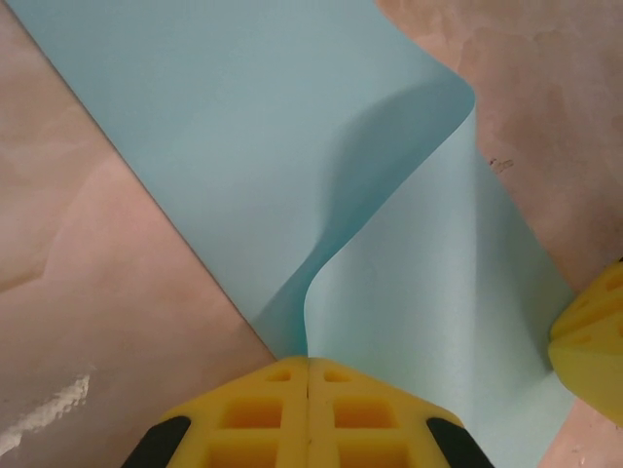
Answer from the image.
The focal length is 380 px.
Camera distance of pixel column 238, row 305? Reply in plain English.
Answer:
3.7 inches, roughly.
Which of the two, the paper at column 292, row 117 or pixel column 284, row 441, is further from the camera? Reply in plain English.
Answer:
The more distant is the paper at column 292, row 117.
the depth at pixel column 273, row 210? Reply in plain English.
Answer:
4.0 inches, roughly.
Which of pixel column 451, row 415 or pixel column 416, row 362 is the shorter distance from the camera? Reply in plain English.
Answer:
Pixel column 451, row 415 sits closer.
